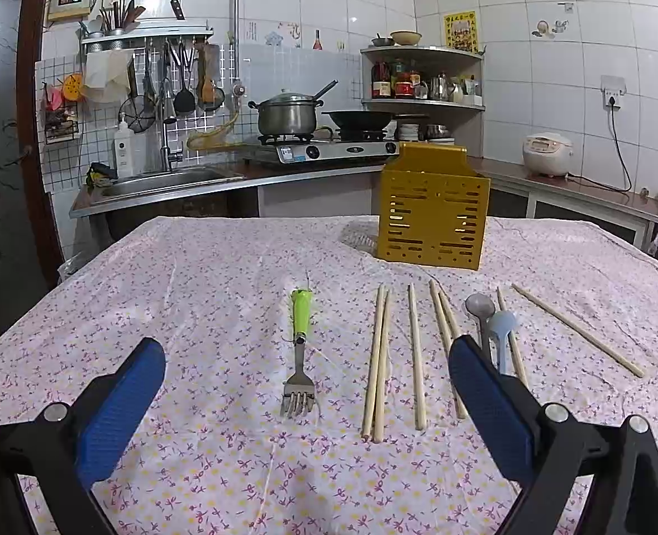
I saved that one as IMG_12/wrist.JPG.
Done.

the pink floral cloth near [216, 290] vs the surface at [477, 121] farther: the surface at [477, 121]
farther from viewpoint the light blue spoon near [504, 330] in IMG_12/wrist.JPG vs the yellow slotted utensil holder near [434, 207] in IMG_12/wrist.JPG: the yellow slotted utensil holder
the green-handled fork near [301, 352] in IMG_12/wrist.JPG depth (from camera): 0.30 meters
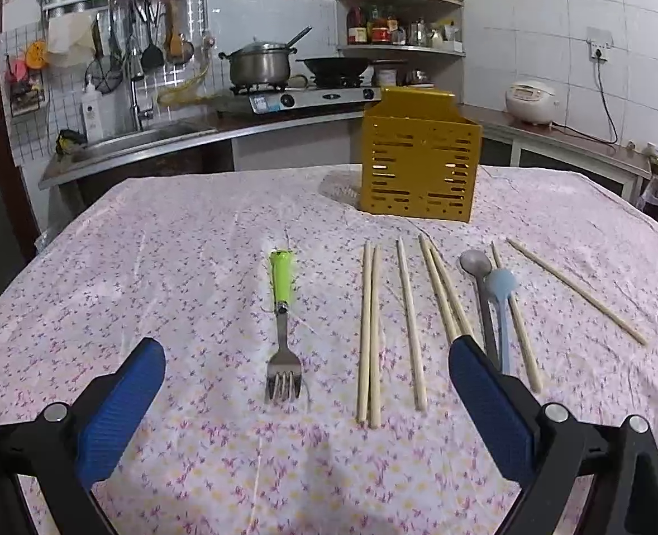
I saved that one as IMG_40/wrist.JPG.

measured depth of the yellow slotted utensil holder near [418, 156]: 0.40 meters
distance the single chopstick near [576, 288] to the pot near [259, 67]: 1.23 meters
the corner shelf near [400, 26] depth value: 1.62 meters
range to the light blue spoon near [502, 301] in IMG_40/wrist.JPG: 0.28 meters
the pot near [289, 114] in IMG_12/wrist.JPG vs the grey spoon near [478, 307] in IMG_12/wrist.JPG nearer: the grey spoon
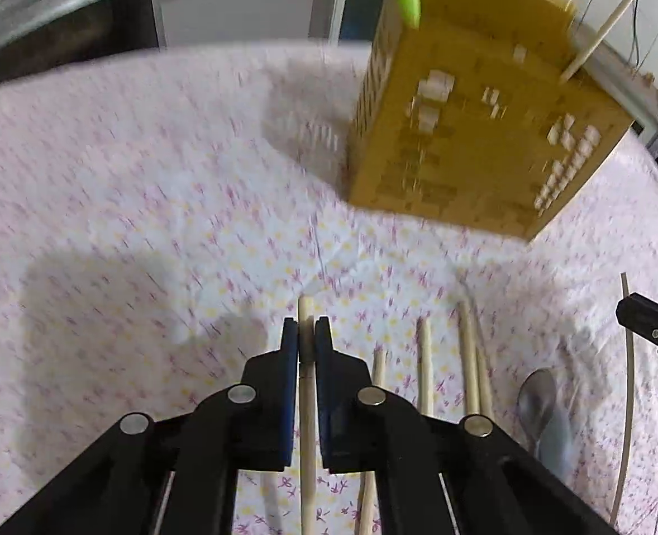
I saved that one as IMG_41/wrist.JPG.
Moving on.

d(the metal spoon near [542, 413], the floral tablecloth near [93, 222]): 0.30 meters
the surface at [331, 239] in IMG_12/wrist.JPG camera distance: 0.55 meters
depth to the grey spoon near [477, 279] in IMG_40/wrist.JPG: 0.32 meters
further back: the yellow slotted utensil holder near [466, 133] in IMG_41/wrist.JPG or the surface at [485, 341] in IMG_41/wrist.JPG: the surface at [485, 341] in IMG_41/wrist.JPG
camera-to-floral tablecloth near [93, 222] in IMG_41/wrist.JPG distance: 0.18 meters
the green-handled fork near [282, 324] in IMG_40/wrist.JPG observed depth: 0.27 meters
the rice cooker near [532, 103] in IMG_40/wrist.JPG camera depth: 1.18 meters
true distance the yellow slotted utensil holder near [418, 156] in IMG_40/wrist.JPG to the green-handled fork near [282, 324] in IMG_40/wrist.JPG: 0.27 meters
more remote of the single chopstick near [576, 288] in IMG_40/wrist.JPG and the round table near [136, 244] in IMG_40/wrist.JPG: the round table
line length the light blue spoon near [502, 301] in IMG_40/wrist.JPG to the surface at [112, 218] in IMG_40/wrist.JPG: 0.50 meters
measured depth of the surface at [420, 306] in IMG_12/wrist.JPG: 0.38 meters
